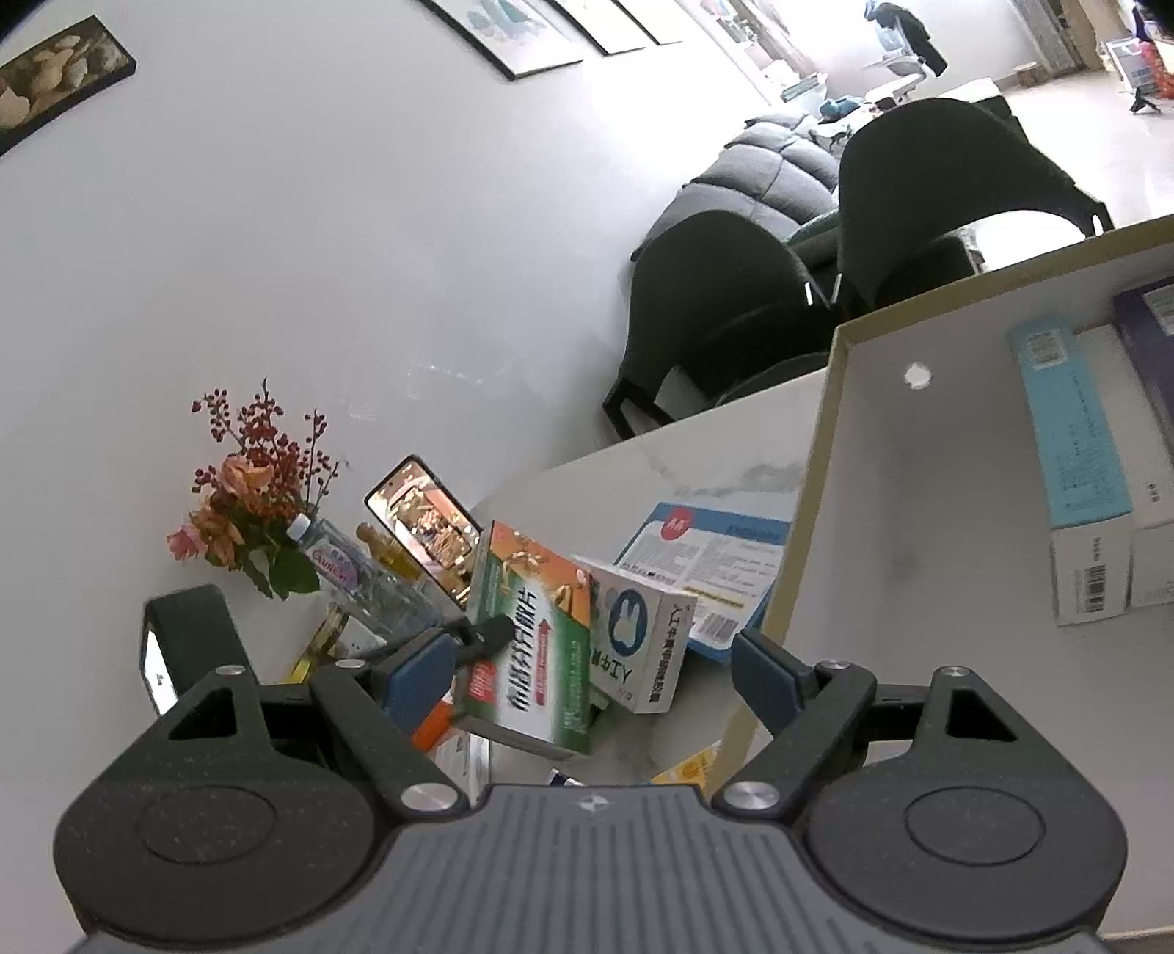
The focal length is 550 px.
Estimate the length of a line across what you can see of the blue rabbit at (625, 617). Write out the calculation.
Physical span ≈ 8.4 cm
Edge pixels: (606, 696), (636, 574)
Span in the image = √((636 - 606)² + (696 - 574)²) = 126 px
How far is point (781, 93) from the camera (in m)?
2.69
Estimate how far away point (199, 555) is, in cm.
61.3
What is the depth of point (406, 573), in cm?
74.2
